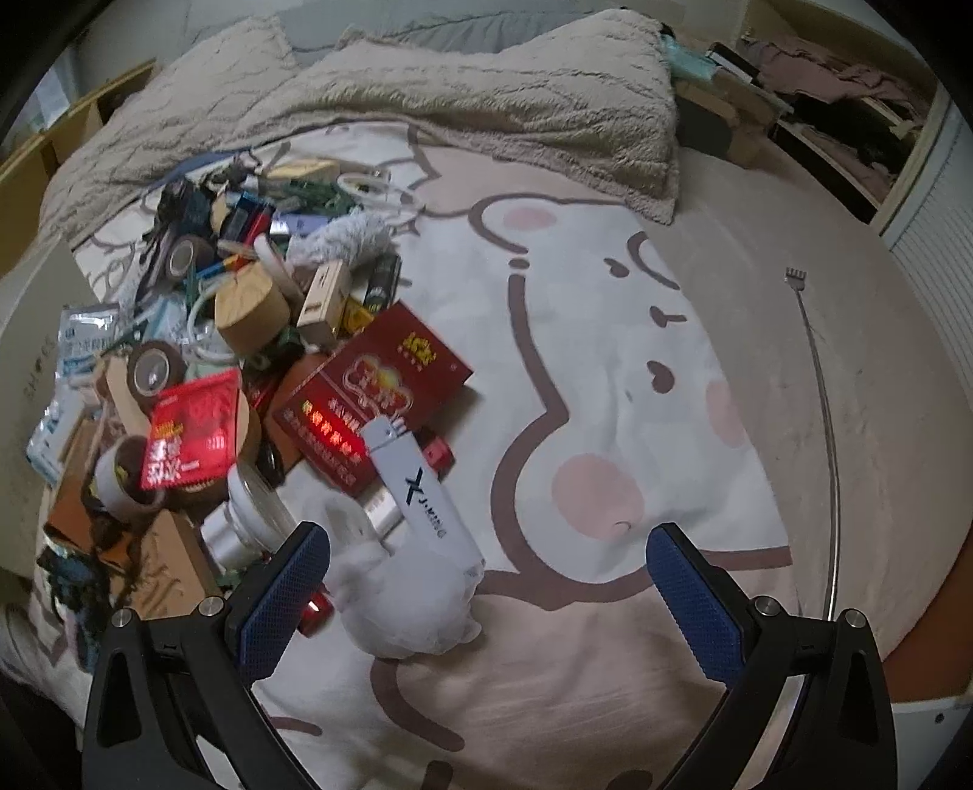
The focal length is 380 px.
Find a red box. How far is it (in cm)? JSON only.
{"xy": [393, 371], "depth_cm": 16.7}
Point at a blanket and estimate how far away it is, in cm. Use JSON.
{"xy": [579, 103], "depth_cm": 26.6}
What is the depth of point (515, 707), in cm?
12.4
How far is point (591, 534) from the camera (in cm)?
16.2
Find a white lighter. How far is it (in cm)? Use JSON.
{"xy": [410, 478], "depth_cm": 15.1}
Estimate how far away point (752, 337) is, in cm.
25.1
